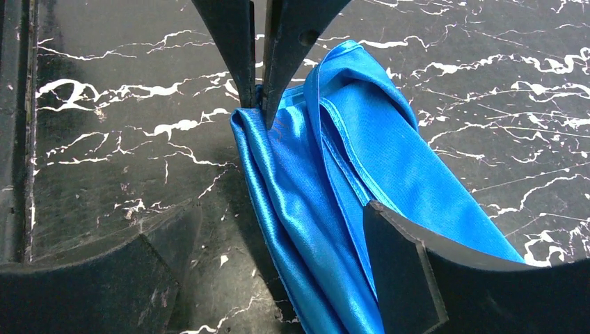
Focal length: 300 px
Depth estimate for the spot at pixel x=464, y=139, please. 26.3 cm
Straight-line distance, the spot at pixel x=344, y=193 to the spot at pixel x=464, y=139? 13.8 cm
Work out how far the spot at pixel x=142, y=203 is from the camera's viewpoint. 18.3 cm
I want the one farther from the camera, the spot at pixel x=124, y=307 or the spot at pixel x=344, y=193. the spot at pixel x=344, y=193
Tell me the distance from the camera to the spot at pixel x=370, y=97. 22.8 cm
In three-dimensional space, how far apart are the spot at pixel x=124, y=307 and the spot at pixel x=392, y=111? 20.8 cm
